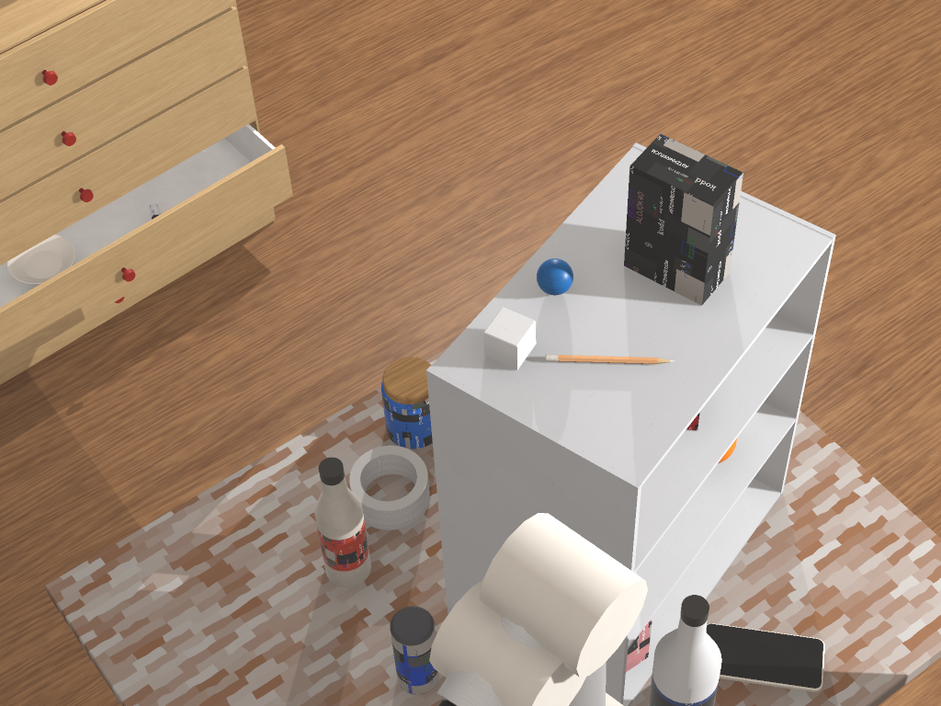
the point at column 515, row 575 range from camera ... 1.54 m
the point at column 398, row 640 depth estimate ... 1.94 m
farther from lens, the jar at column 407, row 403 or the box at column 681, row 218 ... the jar
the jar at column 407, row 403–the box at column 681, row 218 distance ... 0.63 m
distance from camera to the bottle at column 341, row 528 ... 2.03 m
